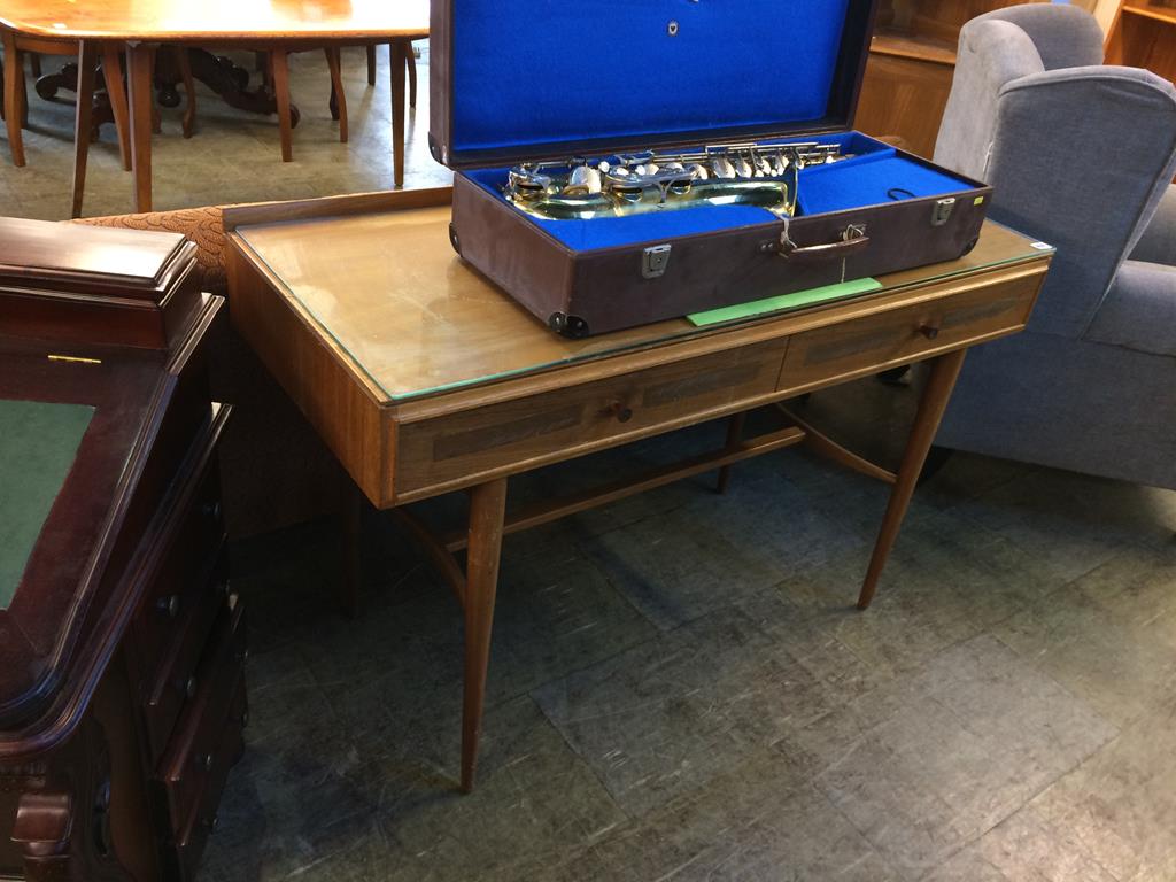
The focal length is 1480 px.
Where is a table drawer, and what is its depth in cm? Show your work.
Position in the image: (580, 418)
Edges: (396, 463), (781, 361)
Size in pixels = √((781 - 396)² + (463 - 361)²) = 398 px
Real size ≈ 62.1 cm
Depth = focal length × real size / size in pixels = 1480 × 62.1 / 398 = 230.9 cm
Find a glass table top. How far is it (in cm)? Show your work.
Position in the image: (466, 311)
Edges: (284, 294), (1047, 253)
Size in pixels = √((1047 - 284)² + (294 - 253)²) = 764 px
Real size ≈ 122.5 cm
Depth = focal length × real size / size in pixels = 1480 × 122.5 / 764 = 237.3 cm
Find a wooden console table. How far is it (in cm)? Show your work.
Position in the image: (554, 394)
Edges: (272, 371), (1019, 330)
Size in pixels = √((1019 - 272)² + (371 - 330)²) = 748 px
Real size ≈ 121.0 cm
Depth = focal length × real size / size in pixels = 1480 × 121.0 / 748 = 239.4 cm
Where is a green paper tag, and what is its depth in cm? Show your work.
Position in the image: (784, 302)
Edges: (690, 322), (881, 284)
Size in pixels = √((881 - 690)² + (322 - 284)²) = 195 px
Real size ≈ 32.7 cm
Depth = focal length × real size / size in pixels = 1480 × 32.7 / 195 = 248.2 cm
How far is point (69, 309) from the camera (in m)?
2.029
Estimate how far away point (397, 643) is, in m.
3.089
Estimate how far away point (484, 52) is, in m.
2.430
